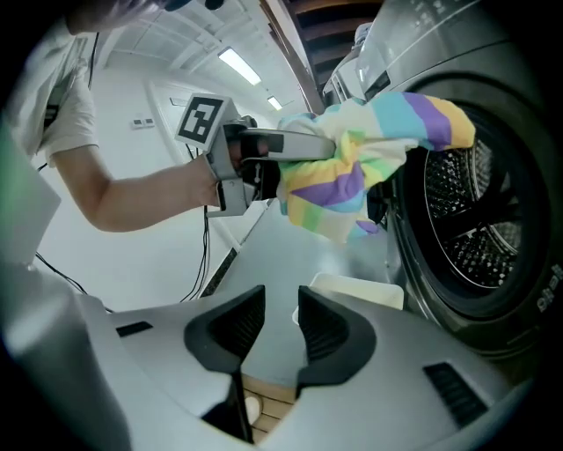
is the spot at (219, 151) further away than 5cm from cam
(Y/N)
Y.
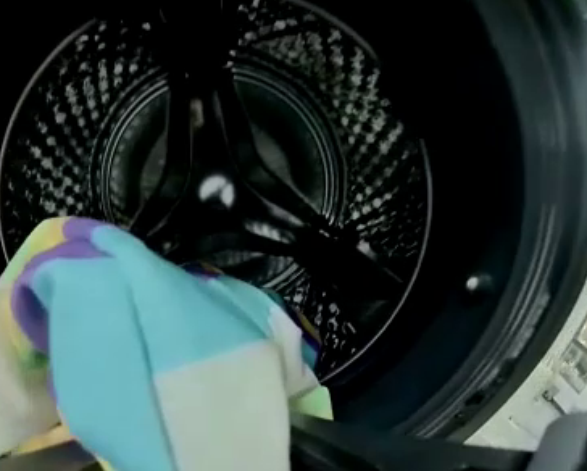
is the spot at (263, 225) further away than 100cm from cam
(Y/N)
N.
